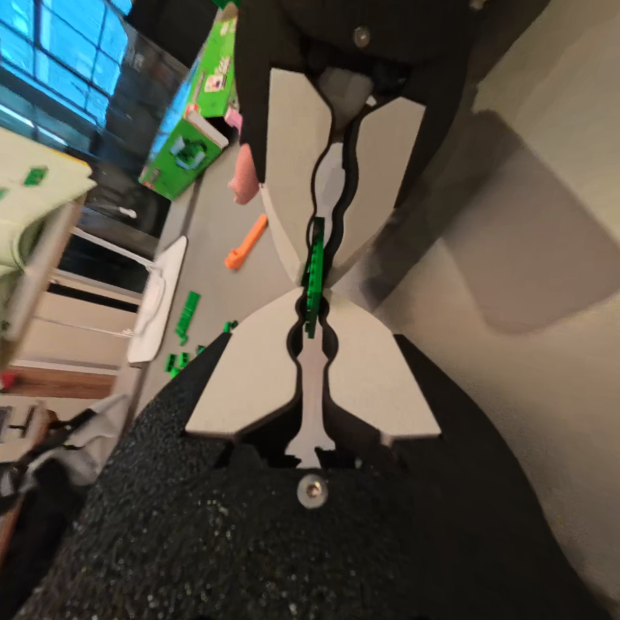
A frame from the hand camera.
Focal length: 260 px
- depth from camera for the spot at pixel x=97, y=305
Answer in centimeters. A rough figure will do. Don't use digits.
- Three hundred fifteen centimetres.
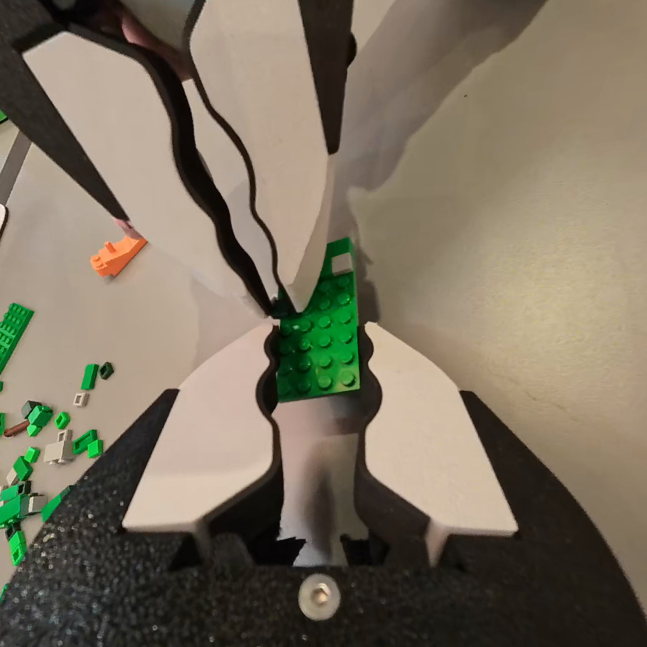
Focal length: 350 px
- depth from camera for the spot at pixel x=442, y=332
Answer in centimeters. A rough figure will do. Don't use digits.
- Fourteen centimetres.
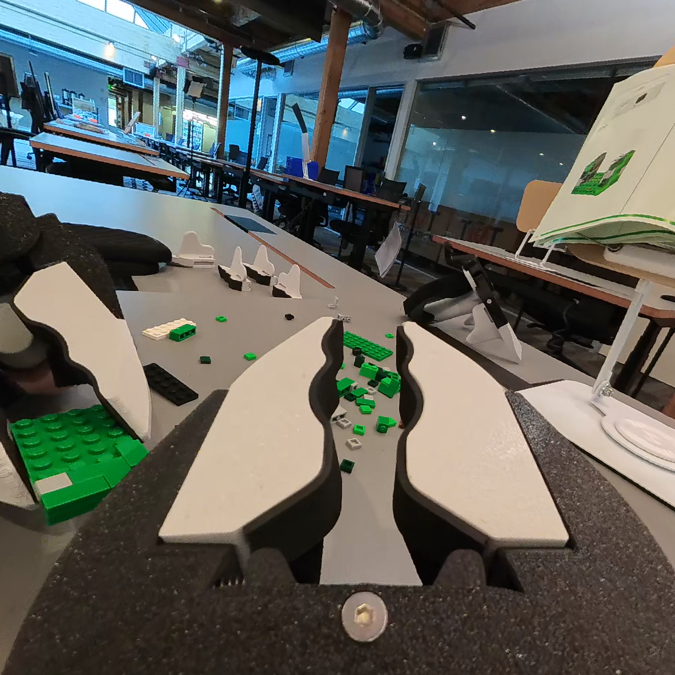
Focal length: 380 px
- depth from camera for the spot at pixel x=470, y=397
Answer in centimeters. A rough figure will do. Don't use digits.
- Nine centimetres.
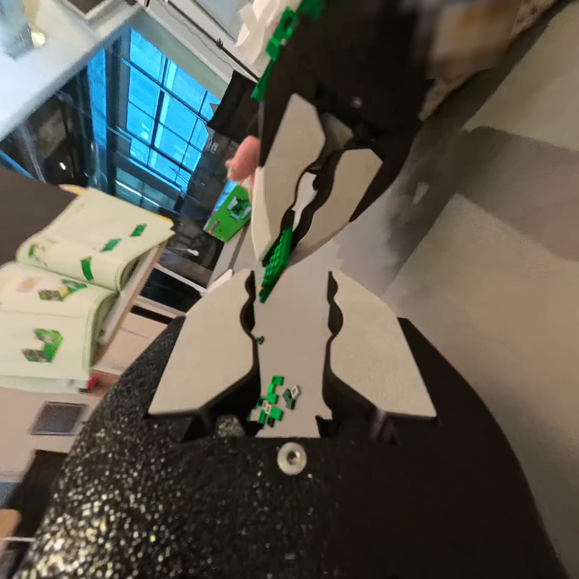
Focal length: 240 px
- depth from camera for the spot at pixel x=234, y=244
Answer in centimeters. A rough figure will do. Don't use digits.
- Sixty-six centimetres.
